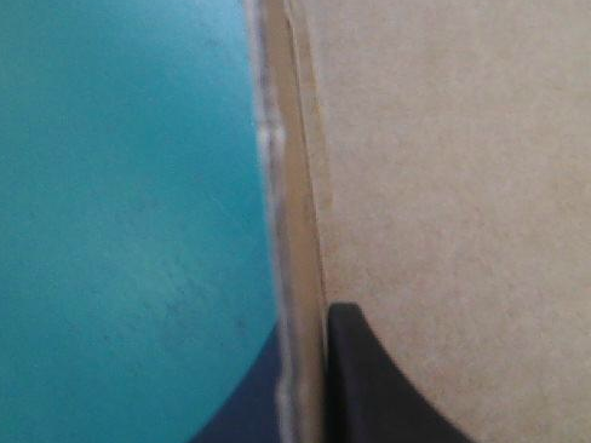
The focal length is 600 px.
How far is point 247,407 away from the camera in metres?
0.082

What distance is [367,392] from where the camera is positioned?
0.276 ft

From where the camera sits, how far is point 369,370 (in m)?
0.090

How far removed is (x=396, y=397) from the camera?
0.272 feet

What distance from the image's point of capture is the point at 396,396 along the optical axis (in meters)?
0.083

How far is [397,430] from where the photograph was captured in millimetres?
75

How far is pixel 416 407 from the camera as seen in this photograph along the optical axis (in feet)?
0.264
